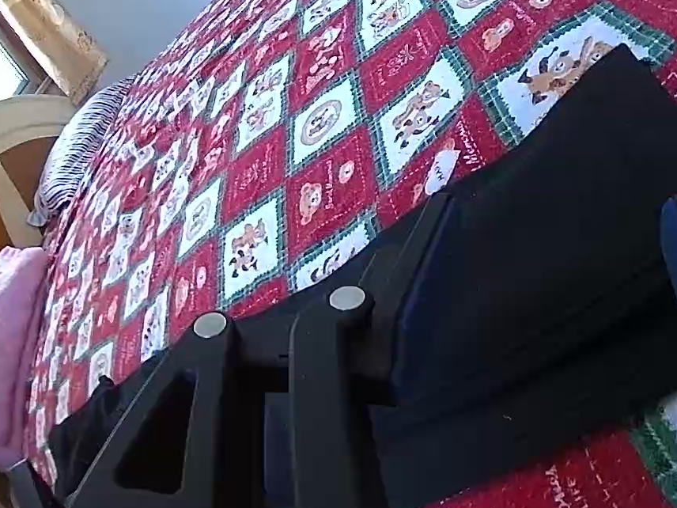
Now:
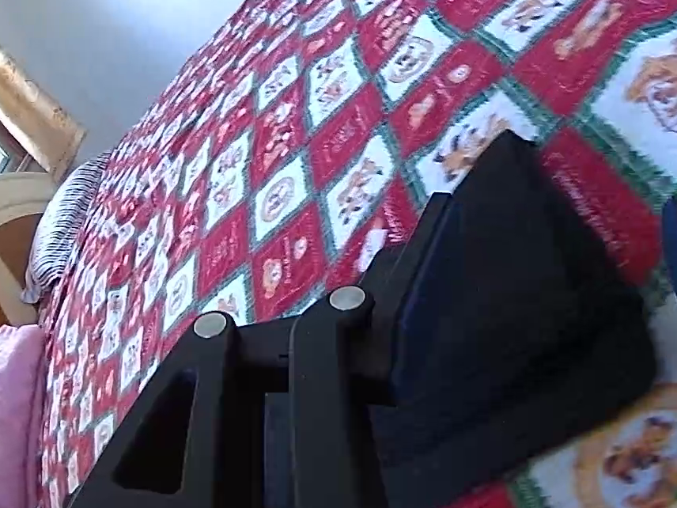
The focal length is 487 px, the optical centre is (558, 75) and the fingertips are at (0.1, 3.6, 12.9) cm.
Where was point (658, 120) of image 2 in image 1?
out of view
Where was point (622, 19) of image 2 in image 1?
out of view
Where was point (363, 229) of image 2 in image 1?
[427, 151]
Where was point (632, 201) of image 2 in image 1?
out of view
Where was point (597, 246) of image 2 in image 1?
out of view
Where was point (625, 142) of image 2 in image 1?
out of view
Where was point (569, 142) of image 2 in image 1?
out of view
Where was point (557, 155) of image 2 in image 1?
[675, 75]
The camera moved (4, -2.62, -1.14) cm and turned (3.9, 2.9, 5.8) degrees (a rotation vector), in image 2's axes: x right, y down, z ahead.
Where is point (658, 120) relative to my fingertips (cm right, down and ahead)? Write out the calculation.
In image 1: out of view, so can't triangulate
Depth by eye ≈ 17.7 cm
Right of the camera = (x - centre x) × depth / focal length = (658 - 558) × 17.7 / 487 = 3.6 cm
Down from the camera = (y - centre y) × depth / focal length = (120 - 75) × 17.7 / 487 = 1.6 cm
Offset = (right, down, depth) - fingertips = (3.6, 1.6, 17.7) - (0.1, 3.6, 12.9) = (3.5, -2.0, 4.8) cm
Between the fingers? no
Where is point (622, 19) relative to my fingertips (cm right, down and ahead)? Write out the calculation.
In image 1: out of view, so can't triangulate
Depth by eye ≈ 24.7 cm
Right of the camera = (x - centre x) × depth / focal length = (622 - 558) × 24.7 / 487 = 3.2 cm
Down from the camera = (y - centre y) × depth / focal length = (19 - 75) × 24.7 / 487 = -2.8 cm
Offset = (right, down, depth) - fingertips = (3.2, -2.8, 24.7) - (0.1, 3.6, 12.9) = (3.1, -6.4, 11.8) cm
Between the fingers? no
